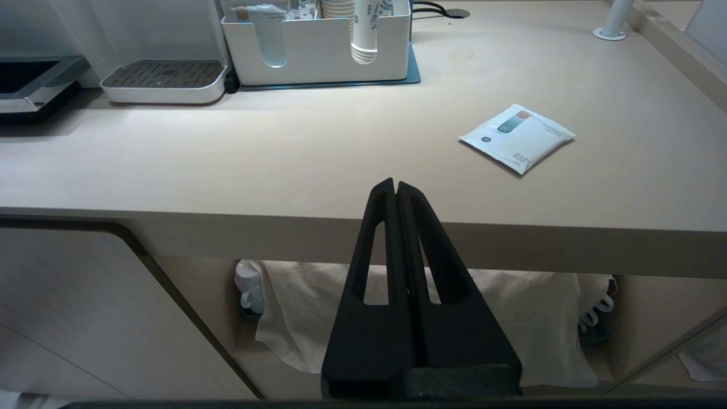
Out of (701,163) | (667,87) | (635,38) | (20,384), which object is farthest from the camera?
(20,384)

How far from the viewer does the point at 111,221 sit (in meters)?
0.466

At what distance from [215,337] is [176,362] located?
0.545ft

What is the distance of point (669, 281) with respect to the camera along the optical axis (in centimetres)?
61.1

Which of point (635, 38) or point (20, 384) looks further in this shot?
point (20, 384)

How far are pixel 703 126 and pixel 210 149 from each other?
0.678 meters

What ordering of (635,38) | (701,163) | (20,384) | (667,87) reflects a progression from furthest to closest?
(20,384) > (635,38) > (667,87) > (701,163)

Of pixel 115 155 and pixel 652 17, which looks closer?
pixel 115 155

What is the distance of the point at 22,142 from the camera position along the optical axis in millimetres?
536

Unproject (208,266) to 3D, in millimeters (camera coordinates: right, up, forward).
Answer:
(-278, -101, 670)

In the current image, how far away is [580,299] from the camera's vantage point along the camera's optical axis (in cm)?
71.3

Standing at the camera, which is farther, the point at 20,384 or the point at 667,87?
the point at 20,384

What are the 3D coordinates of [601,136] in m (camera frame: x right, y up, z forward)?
(0.324, 0.100, 0.499)

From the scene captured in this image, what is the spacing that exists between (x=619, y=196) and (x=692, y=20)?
47.6 cm

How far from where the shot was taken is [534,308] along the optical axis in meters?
0.719

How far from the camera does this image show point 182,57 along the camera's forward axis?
633 mm

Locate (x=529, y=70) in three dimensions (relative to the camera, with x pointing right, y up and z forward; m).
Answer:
(0.283, 0.238, 0.627)

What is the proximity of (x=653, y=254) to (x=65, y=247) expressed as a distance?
0.737 metres

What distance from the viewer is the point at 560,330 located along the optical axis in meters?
0.722

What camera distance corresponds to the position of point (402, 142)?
504 mm

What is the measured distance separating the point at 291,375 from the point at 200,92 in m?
0.647

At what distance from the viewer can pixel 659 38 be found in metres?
0.669

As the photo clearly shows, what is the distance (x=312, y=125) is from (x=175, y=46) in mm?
297
